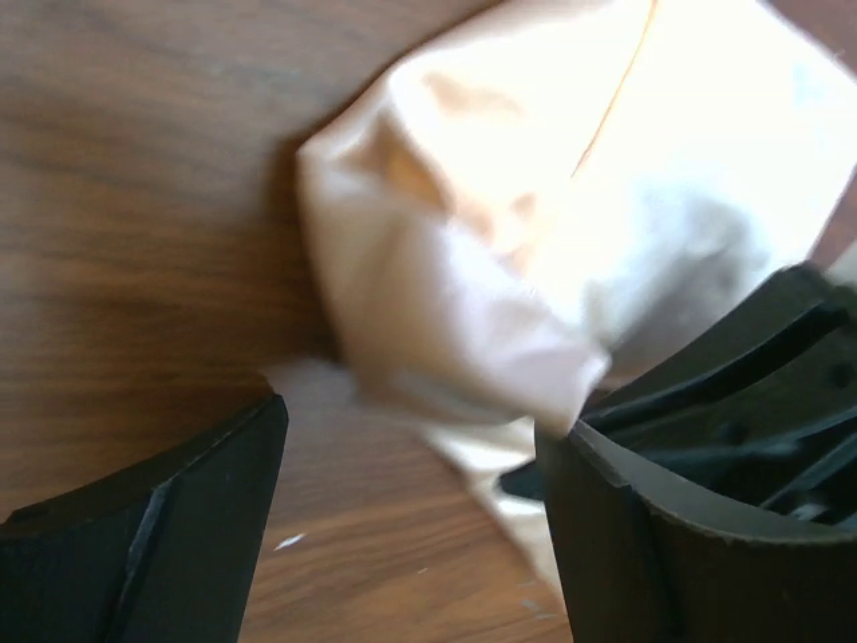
**How deep is the soft peach-orange cloth napkin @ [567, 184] relative to the fingertips, in the gripper's pointing direction?**
0.074 m

**Does the hand's line of travel pass the soft peach-orange cloth napkin at a distance of 0.03 m or less? Yes or no?**
No

